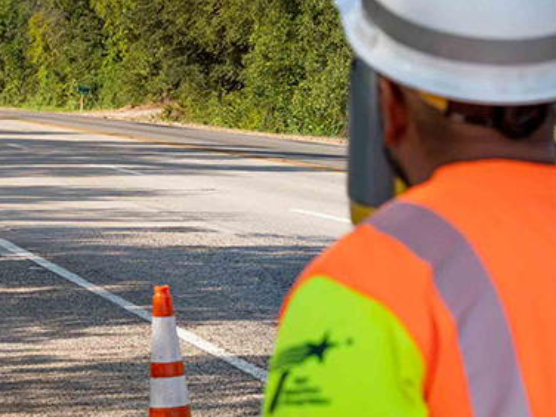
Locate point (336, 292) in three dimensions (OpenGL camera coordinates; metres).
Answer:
(0.06, -0.09, -1.56)

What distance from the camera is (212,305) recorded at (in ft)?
34.5

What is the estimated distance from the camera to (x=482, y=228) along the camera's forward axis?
1600mm

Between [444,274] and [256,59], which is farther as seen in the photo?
[256,59]

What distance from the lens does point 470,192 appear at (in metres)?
1.63

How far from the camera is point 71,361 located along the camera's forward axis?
871 cm

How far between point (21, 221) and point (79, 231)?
1.21 metres

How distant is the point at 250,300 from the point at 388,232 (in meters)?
9.16

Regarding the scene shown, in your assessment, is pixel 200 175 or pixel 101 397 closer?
pixel 101 397

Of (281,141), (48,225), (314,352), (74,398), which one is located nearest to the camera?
(314,352)

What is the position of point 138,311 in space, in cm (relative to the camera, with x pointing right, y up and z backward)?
(-97, -71, -1034)

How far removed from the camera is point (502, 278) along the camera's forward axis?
5.15 ft

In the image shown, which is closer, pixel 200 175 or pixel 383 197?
pixel 383 197

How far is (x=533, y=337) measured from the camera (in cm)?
156

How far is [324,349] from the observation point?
1529 millimetres

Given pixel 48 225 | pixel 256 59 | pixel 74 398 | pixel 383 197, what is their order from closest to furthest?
pixel 383 197 → pixel 74 398 → pixel 48 225 → pixel 256 59

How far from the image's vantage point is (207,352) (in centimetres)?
885

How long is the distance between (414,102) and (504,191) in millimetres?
146

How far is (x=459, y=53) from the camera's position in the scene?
1.61 meters

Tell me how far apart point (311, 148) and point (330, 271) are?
31.8m

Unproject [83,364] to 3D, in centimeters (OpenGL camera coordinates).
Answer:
(-112, -90, -862)

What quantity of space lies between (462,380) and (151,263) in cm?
1120

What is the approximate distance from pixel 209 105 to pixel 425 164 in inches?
2103
